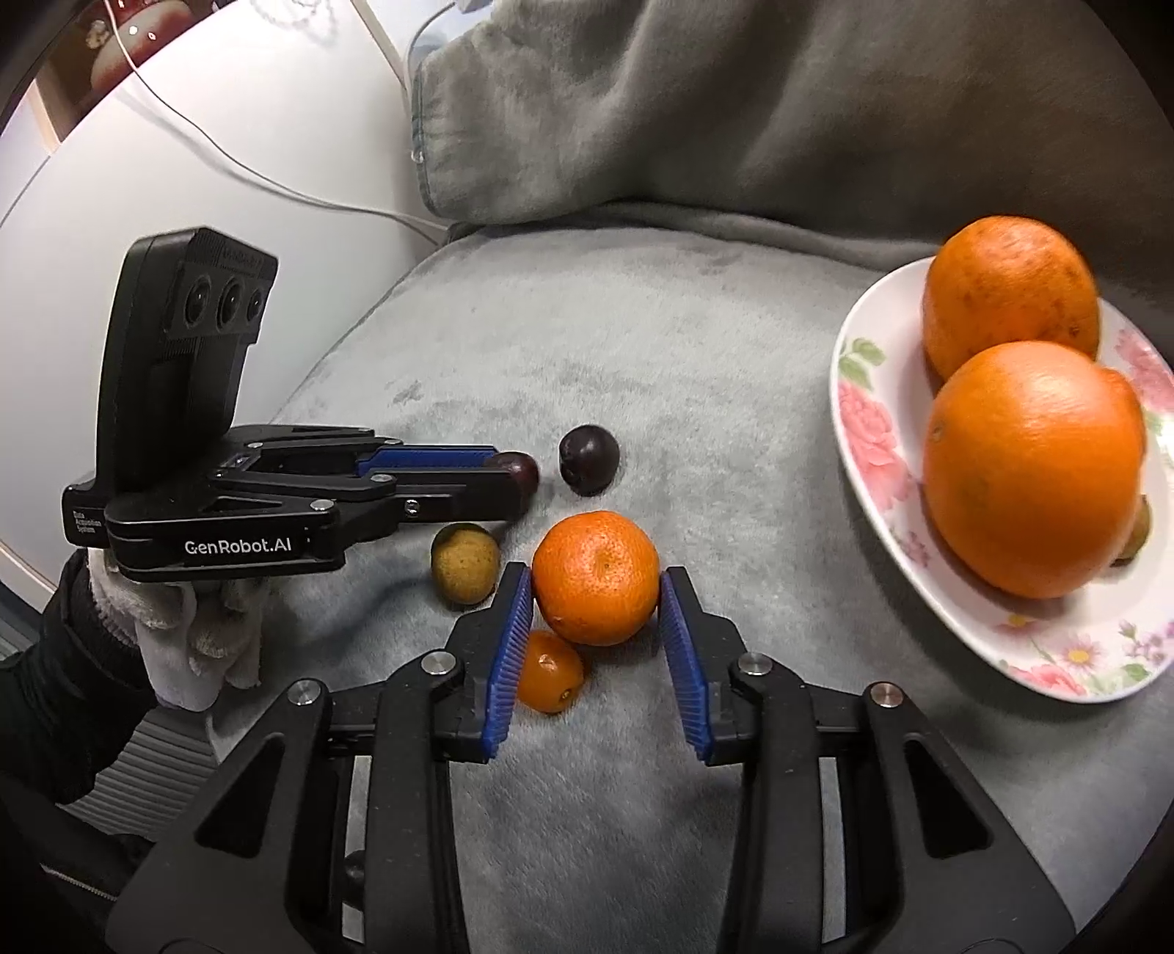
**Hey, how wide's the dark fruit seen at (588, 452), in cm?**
Approximately 2.2 centimeters.

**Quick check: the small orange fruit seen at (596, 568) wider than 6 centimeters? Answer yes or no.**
no

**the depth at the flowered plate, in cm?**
Close to 12.2 centimeters.

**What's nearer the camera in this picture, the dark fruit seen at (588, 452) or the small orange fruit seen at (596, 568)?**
That would be the small orange fruit.

